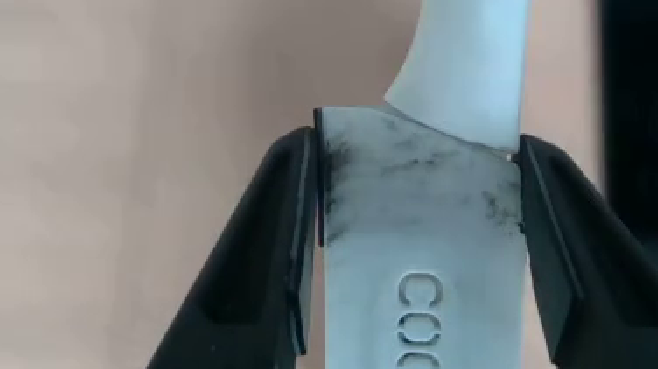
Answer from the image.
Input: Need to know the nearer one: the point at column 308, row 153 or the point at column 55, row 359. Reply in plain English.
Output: The point at column 308, row 153, by the look of it.
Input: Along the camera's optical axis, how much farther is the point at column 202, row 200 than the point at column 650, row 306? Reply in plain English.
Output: My estimate is 7.1 in.
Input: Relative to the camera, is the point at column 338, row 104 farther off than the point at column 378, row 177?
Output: Yes.
